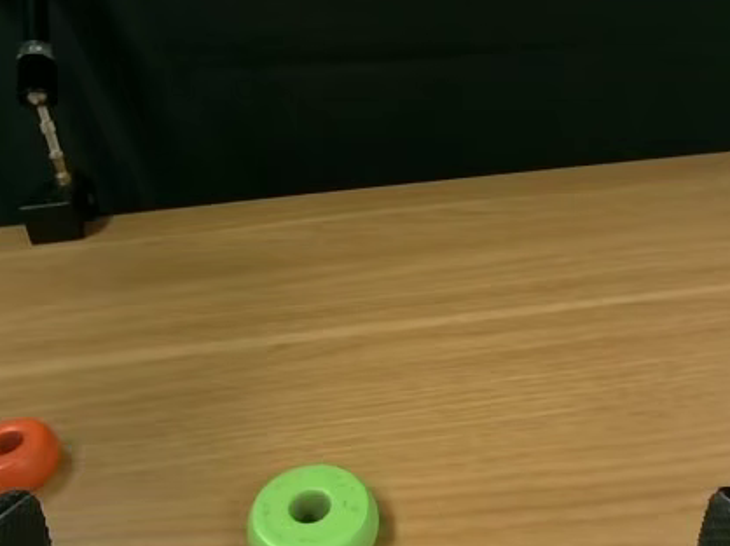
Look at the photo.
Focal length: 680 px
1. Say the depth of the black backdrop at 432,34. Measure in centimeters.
67.6 centimetres
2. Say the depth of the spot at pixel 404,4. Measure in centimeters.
66.4 centimetres
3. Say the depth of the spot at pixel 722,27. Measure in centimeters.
68.0 centimetres
